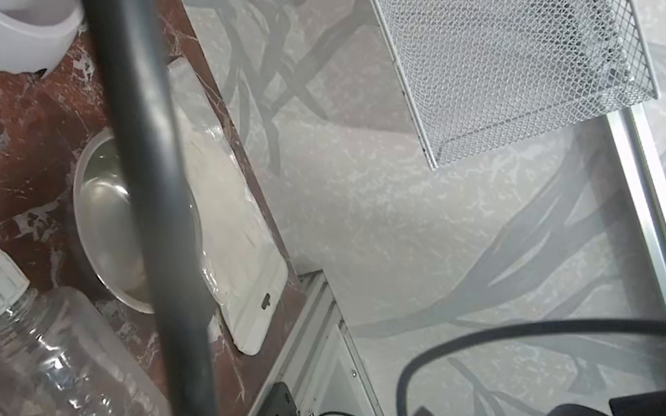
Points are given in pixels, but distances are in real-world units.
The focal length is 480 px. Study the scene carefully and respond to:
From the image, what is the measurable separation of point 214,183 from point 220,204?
0.074ft

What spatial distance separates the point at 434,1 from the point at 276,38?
0.190 m

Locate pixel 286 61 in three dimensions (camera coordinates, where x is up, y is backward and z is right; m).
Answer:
(0.181, -0.635, -0.065)

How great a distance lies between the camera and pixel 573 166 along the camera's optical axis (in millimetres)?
612

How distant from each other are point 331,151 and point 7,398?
498 mm

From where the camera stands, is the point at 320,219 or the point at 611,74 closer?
the point at 611,74

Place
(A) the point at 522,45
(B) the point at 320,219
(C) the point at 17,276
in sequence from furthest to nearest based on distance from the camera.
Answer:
1. (B) the point at 320,219
2. (A) the point at 522,45
3. (C) the point at 17,276

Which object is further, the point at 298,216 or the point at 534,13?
the point at 298,216

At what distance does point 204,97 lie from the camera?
1.735 ft

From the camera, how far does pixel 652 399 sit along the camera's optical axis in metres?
0.231

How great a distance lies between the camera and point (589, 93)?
546 millimetres

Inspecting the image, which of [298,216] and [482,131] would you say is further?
[298,216]

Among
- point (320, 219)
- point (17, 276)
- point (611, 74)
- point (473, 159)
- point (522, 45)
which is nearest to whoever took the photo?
point (17, 276)

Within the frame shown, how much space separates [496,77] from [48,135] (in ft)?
1.503

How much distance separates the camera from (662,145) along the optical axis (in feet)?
1.938

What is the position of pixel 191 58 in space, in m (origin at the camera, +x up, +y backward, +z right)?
(0.166, -0.542, -0.167)

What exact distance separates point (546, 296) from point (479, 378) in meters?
0.142

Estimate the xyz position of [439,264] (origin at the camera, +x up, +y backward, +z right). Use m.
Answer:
(-0.067, -0.684, 0.128)

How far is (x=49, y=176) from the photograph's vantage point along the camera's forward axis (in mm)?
311

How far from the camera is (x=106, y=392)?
245 mm

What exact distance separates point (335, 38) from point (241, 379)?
1.291 feet

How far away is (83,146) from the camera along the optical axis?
348 millimetres

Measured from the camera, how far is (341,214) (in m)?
0.688
